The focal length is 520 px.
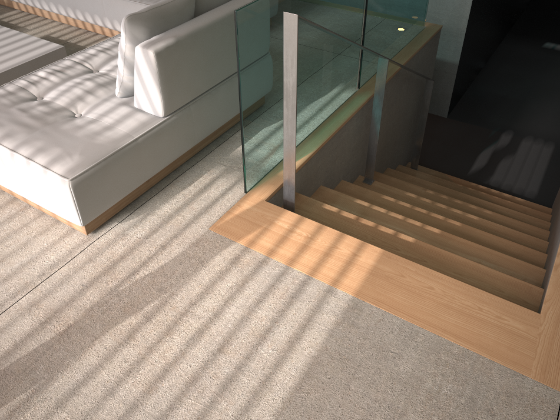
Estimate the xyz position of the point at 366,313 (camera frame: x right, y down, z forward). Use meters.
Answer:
(0.35, 0.42, 2.16)

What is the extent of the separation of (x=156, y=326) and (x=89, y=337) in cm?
26

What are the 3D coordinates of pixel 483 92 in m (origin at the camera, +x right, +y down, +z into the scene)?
(2.66, -1.54, 6.67)

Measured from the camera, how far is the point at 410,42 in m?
4.23

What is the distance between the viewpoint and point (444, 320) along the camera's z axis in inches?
84.0

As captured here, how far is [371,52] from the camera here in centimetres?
297

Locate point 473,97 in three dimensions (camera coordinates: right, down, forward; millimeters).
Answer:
(2486, -1436, 6546)

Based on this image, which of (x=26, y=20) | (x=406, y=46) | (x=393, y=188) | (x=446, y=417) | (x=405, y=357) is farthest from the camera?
(x=26, y=20)

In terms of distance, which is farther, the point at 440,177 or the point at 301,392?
the point at 440,177

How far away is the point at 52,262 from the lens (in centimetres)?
239

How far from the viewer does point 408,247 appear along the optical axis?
267 cm

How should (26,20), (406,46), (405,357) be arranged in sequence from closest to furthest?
(405,357) → (406,46) → (26,20)

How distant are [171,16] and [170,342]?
1.55 metres

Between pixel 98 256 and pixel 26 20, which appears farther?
pixel 26 20

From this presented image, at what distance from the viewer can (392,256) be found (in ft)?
7.86

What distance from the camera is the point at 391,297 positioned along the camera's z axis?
222cm

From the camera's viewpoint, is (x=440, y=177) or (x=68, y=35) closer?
(x=68, y=35)

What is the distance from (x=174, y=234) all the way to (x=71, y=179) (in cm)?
53

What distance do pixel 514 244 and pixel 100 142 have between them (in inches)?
96.0

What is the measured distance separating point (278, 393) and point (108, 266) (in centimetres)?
98

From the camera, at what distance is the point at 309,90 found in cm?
295

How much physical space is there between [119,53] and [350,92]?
1599mm

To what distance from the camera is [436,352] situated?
2024 mm
